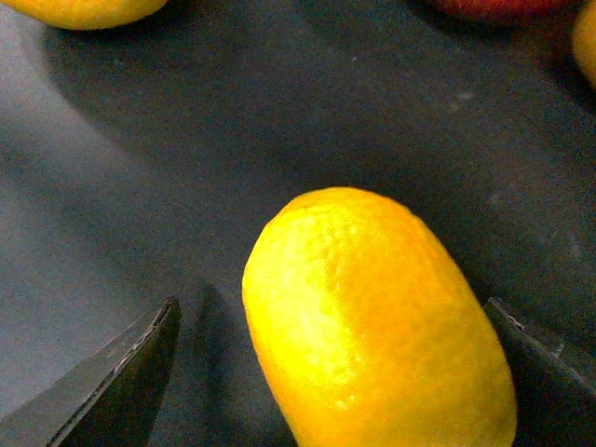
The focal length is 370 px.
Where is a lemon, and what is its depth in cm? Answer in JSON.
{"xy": [372, 318], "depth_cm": 7.4}
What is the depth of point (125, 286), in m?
0.12
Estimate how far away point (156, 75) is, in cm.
15.3
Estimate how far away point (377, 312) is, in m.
0.07
